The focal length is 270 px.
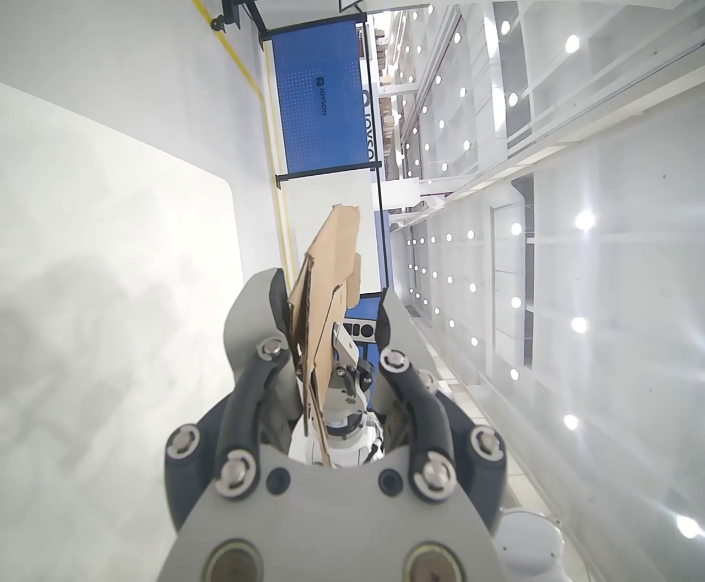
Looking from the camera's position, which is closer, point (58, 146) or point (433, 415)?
point (433, 415)

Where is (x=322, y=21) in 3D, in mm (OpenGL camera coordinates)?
(-155, 2912, -2614)

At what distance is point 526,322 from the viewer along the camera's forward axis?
4406mm

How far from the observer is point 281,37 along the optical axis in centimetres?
270.3

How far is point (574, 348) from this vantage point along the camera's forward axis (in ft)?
11.642

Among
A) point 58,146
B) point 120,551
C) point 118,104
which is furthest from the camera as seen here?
point 118,104

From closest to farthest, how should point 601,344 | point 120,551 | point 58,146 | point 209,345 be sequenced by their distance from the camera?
point 58,146 < point 120,551 < point 209,345 < point 601,344

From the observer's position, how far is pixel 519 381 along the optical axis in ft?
15.127

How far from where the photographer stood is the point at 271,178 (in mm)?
2799

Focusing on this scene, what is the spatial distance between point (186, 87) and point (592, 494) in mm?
6214

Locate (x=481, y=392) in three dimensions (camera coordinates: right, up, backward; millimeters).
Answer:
(2984, -1990, -5365)

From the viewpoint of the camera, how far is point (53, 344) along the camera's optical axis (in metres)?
0.220

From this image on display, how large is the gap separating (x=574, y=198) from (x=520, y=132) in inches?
50.48

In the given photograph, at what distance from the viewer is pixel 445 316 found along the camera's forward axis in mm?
6952

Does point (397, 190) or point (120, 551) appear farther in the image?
point (397, 190)

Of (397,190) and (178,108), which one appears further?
(397,190)

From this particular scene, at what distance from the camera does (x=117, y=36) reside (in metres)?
0.930

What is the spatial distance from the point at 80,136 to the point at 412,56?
6831 mm

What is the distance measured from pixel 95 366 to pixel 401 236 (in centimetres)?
733.9

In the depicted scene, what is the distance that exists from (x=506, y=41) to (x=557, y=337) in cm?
458.7

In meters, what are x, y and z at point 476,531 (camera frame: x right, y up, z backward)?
(0.028, -0.047, -0.049)

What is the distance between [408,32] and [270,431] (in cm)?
716.0

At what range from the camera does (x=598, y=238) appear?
308.2 centimetres
